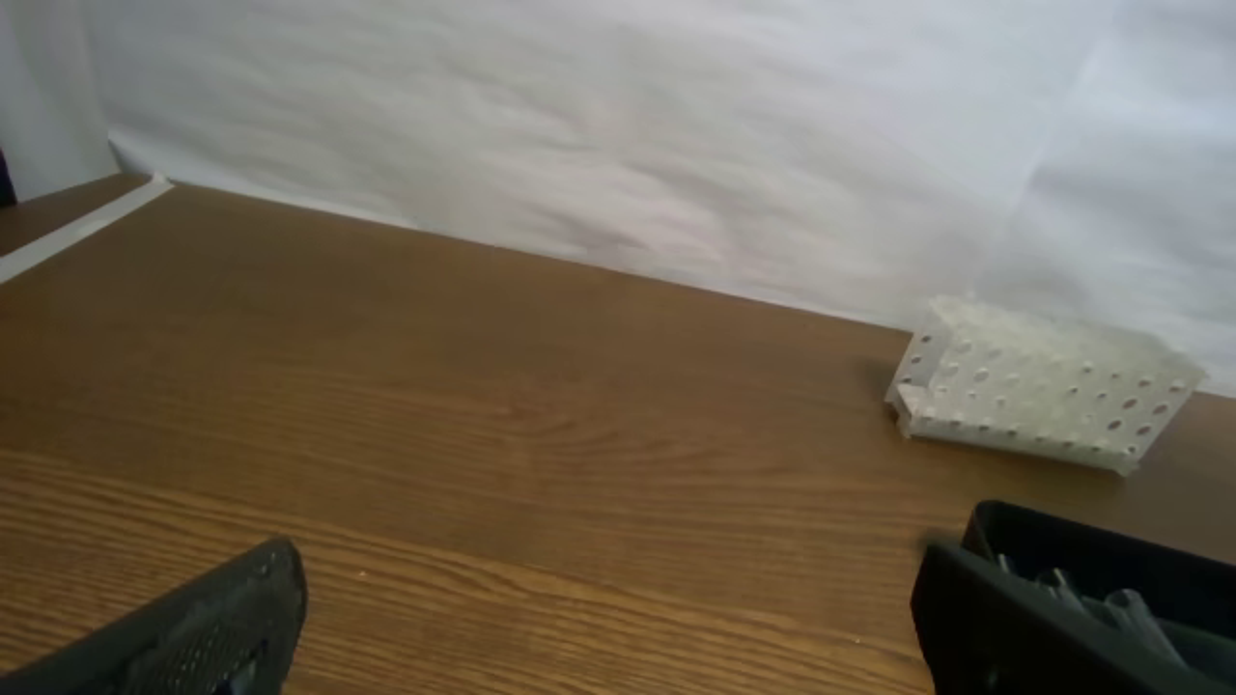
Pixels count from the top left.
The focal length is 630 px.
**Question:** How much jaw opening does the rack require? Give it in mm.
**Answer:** 99 millimeters

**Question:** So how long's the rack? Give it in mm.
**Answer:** 190 millimeters

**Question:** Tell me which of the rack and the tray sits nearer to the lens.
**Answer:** the tray

